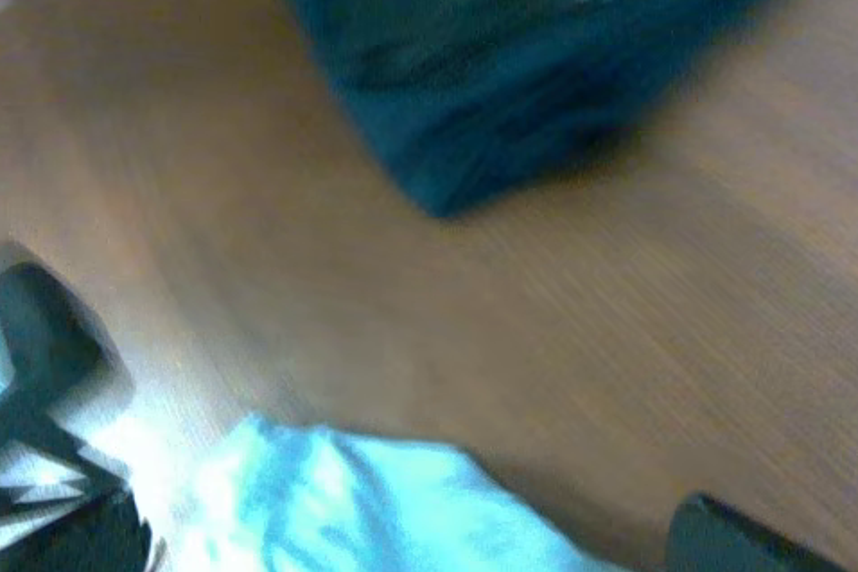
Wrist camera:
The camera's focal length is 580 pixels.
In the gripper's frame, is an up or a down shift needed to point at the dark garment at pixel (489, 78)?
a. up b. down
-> a. up
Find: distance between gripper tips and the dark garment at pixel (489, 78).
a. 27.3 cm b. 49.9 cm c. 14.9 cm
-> a. 27.3 cm
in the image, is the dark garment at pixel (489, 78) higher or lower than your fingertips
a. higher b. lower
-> a. higher
